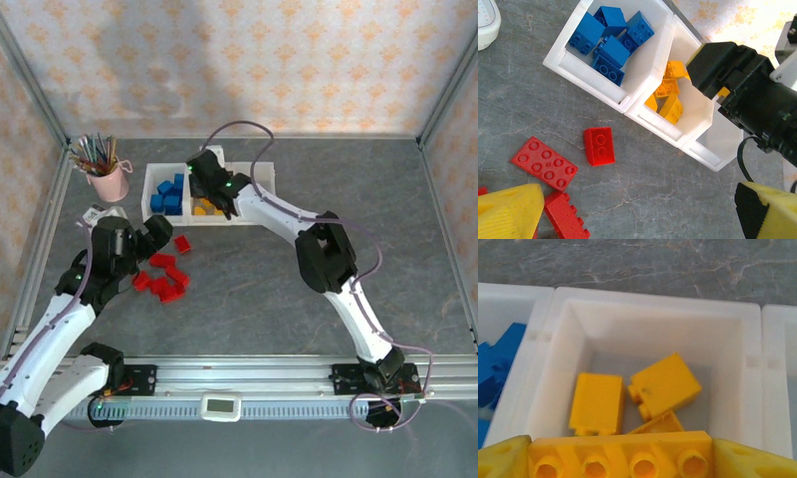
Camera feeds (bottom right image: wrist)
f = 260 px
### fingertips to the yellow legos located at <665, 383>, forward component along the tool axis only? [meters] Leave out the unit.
0.078

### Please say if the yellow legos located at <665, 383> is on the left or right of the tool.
right

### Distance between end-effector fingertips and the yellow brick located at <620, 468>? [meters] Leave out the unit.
0.012

